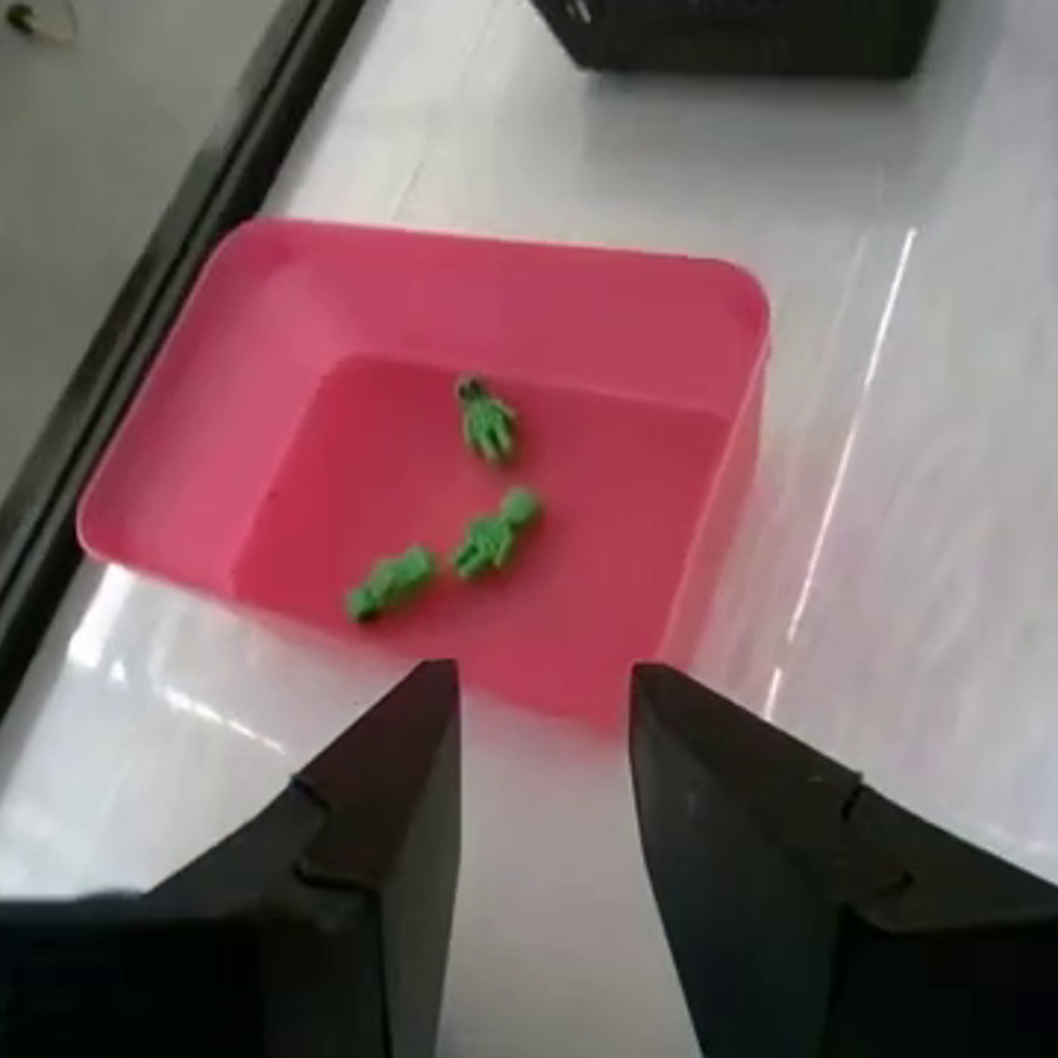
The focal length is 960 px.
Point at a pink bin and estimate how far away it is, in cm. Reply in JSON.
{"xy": [286, 468], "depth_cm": 35.4}
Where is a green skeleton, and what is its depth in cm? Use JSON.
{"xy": [483, 556], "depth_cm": 29.8}
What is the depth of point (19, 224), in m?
1.998
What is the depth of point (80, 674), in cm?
35.2
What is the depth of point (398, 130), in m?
0.410
